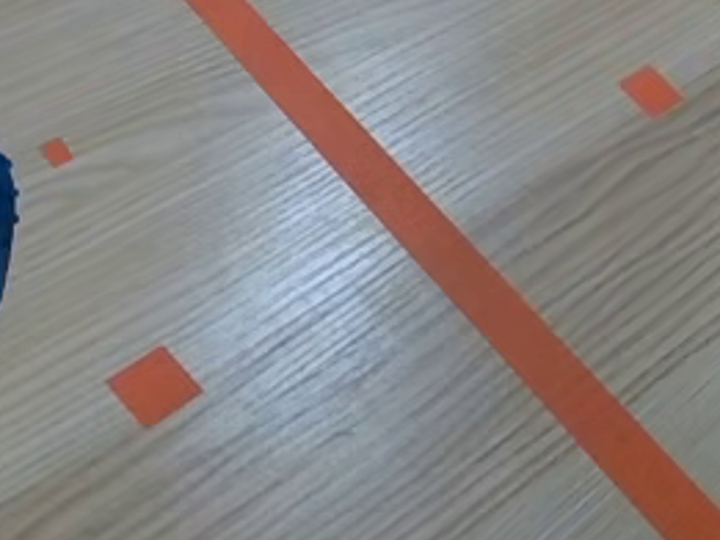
Please tell me the depth of the spot at pixel (202, 216) as seen from the camera. Answer in cm. Answer: 35.1 cm.
What's the camera's distance to the spot at pixel (255, 489), in cm? Answer: 30.7 cm.
From this vantage point, how far off is the spot at pixel (602, 411), in cm? Answer: 33.4 cm.
Looking at this photo, what's the depth of the spot at pixel (462, 367), in cm? Answer: 33.5 cm.
Depth of the spot at pixel (332, 61) from the viewer, in cm? Answer: 39.4 cm.
Measure how far the spot at pixel (602, 411) and the spot at pixel (255, 489) are from each other. Answer in cm. Answer: 10.7 cm.
